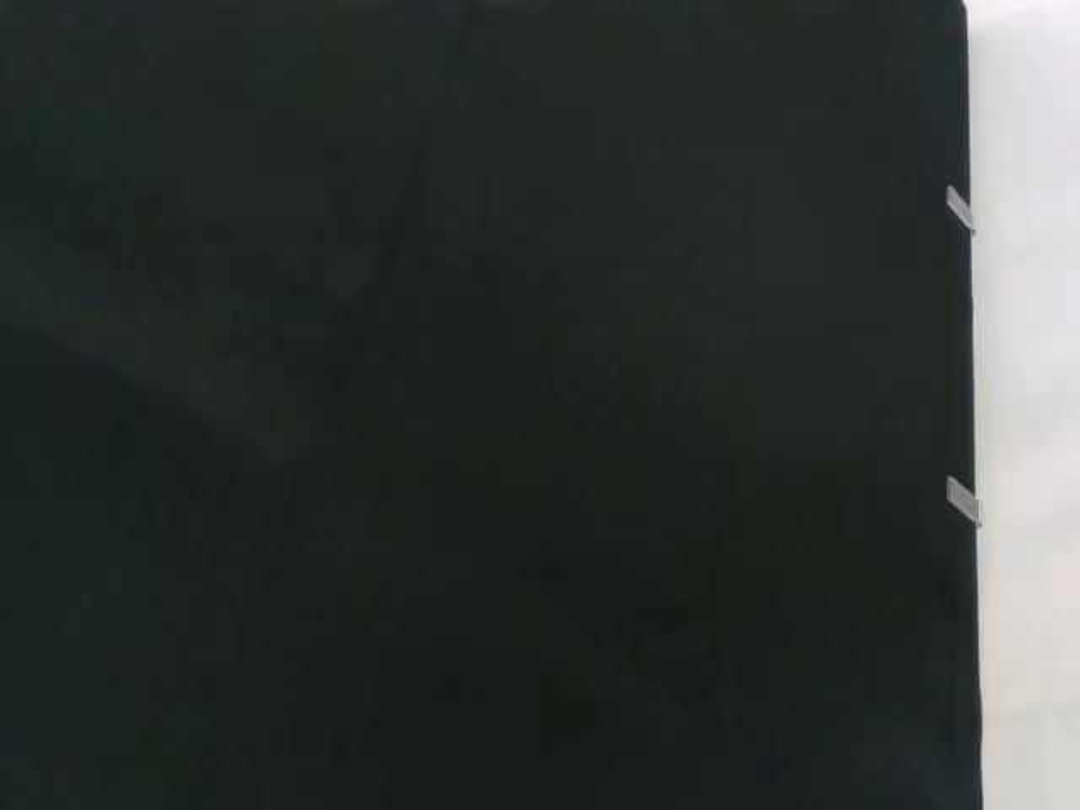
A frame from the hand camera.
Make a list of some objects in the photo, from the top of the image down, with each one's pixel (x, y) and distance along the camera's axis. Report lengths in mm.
1. silver metal clip: [955, 201]; 839 mm
2. black fabric sheet: [405, 404]; 389 mm
3. silver metal clip: [957, 493]; 713 mm

